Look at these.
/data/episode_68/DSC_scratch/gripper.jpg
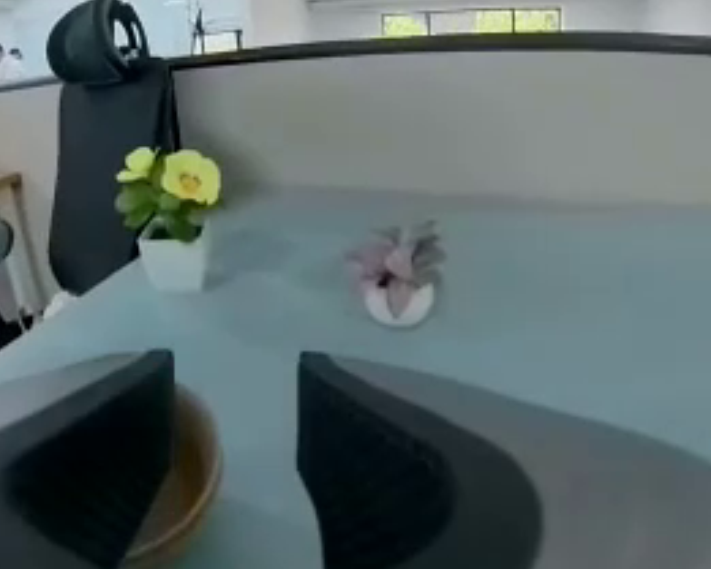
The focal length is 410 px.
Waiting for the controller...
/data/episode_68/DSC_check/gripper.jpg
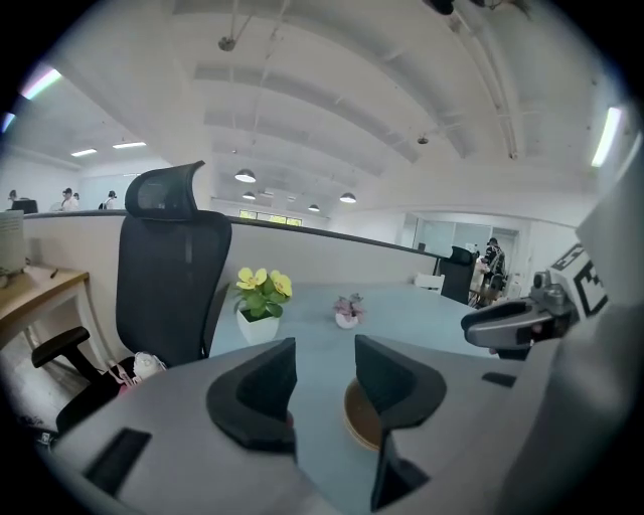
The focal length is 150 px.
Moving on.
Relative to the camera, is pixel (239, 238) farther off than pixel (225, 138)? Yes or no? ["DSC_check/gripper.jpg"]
no
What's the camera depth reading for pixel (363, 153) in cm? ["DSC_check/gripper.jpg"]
345.1cm
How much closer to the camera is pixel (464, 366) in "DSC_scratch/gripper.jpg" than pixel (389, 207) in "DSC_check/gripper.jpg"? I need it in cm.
369.1cm
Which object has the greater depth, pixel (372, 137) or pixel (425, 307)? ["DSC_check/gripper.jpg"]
pixel (372, 137)
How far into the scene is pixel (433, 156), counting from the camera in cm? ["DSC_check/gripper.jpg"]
281.8cm
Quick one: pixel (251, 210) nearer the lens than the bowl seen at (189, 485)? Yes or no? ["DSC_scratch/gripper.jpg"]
no
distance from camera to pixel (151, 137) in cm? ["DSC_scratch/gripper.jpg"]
46.3cm
